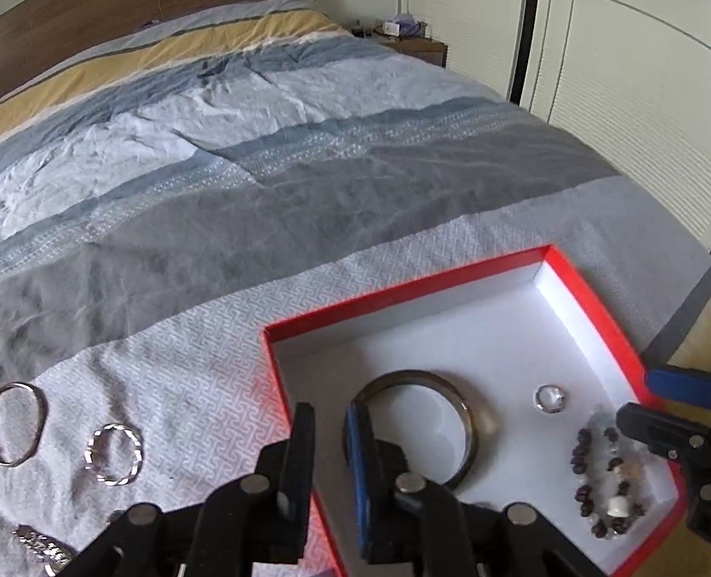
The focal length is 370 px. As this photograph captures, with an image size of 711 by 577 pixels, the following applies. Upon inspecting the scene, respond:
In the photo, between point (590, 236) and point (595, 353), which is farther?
point (590, 236)

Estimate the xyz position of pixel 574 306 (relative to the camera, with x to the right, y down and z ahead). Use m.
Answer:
(0.153, 0.010, 0.223)

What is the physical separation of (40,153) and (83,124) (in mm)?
112

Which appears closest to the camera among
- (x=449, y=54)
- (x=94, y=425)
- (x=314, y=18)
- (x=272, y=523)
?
(x=272, y=523)

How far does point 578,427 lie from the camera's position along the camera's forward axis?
0.19 metres

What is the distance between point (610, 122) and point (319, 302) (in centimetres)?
119.4

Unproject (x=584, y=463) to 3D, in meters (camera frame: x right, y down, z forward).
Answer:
(0.139, 0.100, 0.169)

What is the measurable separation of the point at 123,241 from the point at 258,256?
144 millimetres

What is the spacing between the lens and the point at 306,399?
0.20 m

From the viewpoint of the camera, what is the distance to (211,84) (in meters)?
0.61

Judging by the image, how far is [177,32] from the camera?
885 mm

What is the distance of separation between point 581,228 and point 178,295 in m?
0.36

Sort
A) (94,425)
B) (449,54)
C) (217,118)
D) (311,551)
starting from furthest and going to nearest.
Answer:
(449,54)
(217,118)
(94,425)
(311,551)

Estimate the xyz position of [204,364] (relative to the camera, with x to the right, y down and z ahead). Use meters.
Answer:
(-0.093, 0.046, 0.208)

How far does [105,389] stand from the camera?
193mm

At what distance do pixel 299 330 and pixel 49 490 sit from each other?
0.652ft

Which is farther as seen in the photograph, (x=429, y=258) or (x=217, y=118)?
(x=217, y=118)

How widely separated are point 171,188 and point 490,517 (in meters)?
0.39

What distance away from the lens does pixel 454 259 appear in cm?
27.2

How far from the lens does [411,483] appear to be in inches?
2.90

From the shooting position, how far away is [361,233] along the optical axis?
28.5cm

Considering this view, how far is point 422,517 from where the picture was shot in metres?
0.06

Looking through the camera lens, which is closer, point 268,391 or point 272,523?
point 272,523
